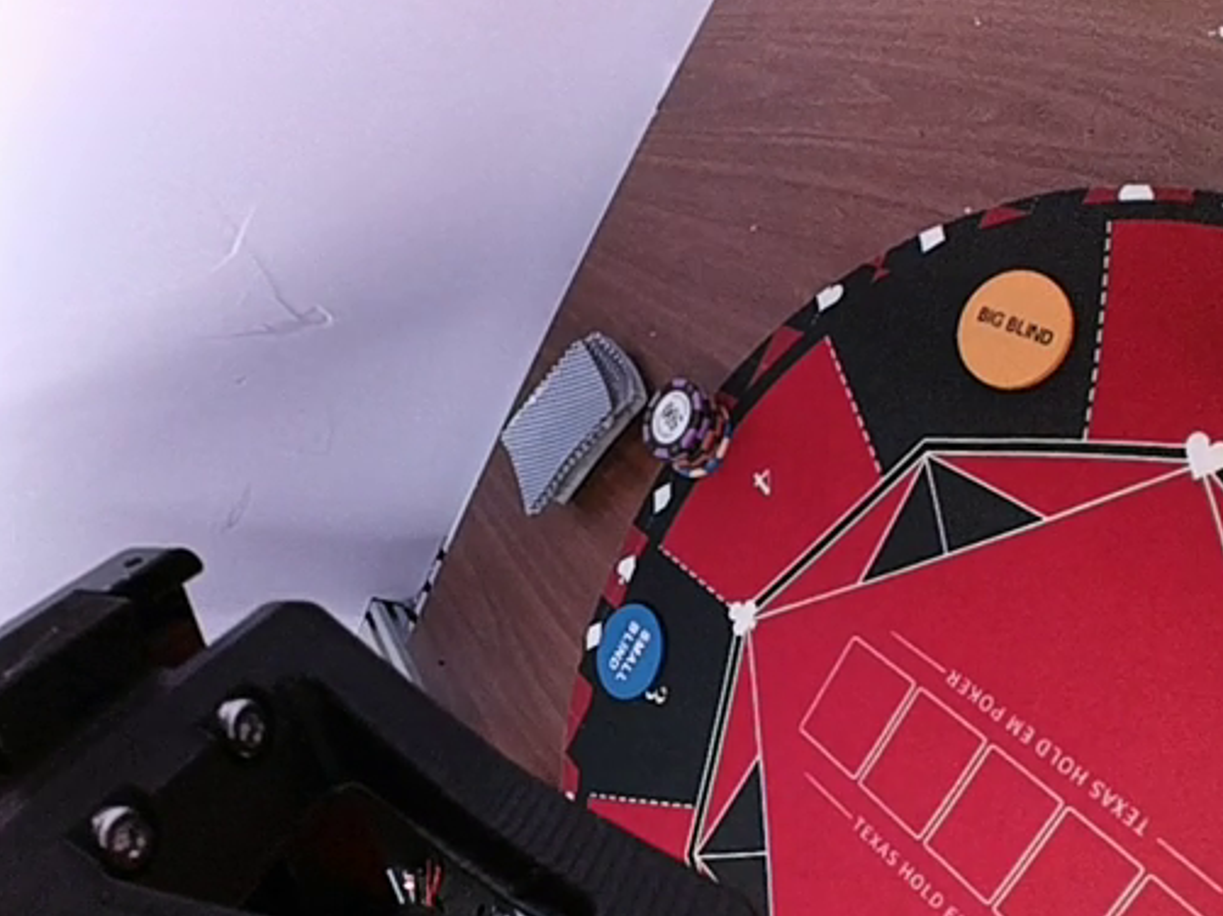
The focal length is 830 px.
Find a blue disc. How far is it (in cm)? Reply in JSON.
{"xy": [632, 649], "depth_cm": 41.6}
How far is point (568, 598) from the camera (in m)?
0.476
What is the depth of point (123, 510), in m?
0.568
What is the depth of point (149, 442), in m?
0.548
